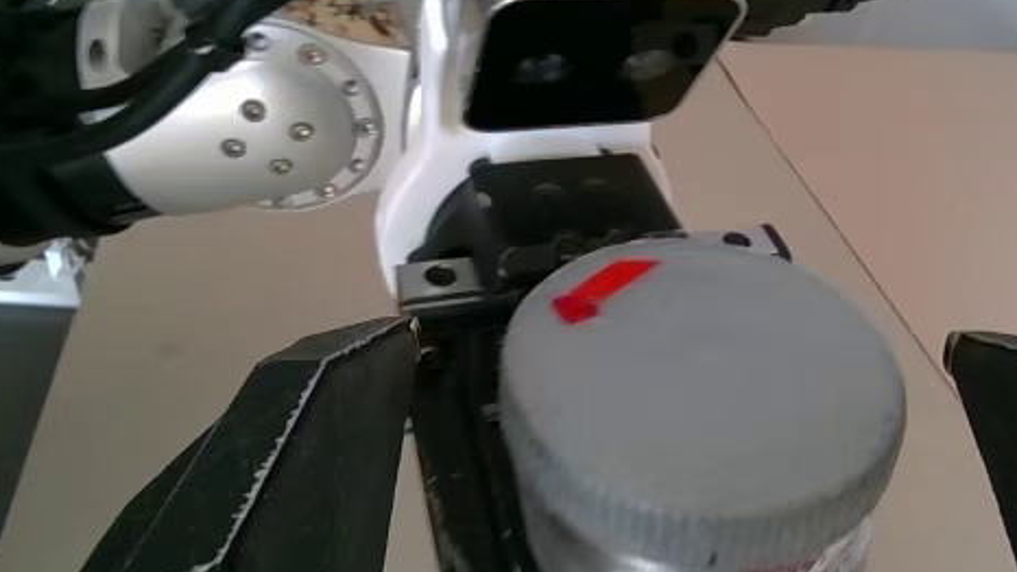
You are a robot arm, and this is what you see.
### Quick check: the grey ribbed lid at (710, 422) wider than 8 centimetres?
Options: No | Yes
No

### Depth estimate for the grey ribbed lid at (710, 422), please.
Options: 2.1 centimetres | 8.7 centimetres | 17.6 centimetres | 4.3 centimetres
8.7 centimetres

